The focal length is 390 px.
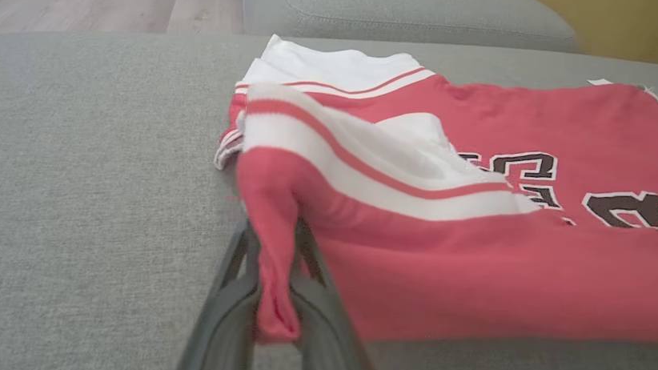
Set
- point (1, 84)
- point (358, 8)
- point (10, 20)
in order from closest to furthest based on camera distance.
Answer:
1. point (1, 84)
2. point (358, 8)
3. point (10, 20)

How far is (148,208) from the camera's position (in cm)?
19.1

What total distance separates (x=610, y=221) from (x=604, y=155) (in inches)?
2.54

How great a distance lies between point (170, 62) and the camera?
1.052ft

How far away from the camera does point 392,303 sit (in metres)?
0.13

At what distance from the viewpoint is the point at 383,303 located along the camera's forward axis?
0.425 feet

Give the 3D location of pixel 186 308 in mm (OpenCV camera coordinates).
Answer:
(-60, 52, 158)

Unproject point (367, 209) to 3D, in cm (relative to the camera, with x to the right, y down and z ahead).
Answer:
(1.1, 0.7, 11.9)

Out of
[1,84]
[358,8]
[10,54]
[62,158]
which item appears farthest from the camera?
[358,8]

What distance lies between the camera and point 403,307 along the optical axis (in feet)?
0.44

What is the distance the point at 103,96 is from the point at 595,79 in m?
0.46

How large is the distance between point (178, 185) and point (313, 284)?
0.496 feet

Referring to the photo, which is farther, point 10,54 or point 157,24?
point 157,24

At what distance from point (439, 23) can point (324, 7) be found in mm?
185

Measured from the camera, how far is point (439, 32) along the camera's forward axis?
0.66m

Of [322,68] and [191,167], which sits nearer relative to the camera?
[191,167]

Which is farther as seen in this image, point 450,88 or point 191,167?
point 450,88

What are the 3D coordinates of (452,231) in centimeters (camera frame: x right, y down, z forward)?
(4.2, 1.6, 14.1)

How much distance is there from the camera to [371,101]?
0.942ft

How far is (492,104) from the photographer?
30.3 centimetres

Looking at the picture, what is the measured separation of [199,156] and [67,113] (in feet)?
0.34

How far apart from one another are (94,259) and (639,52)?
2.882 ft

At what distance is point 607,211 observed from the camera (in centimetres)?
23.1
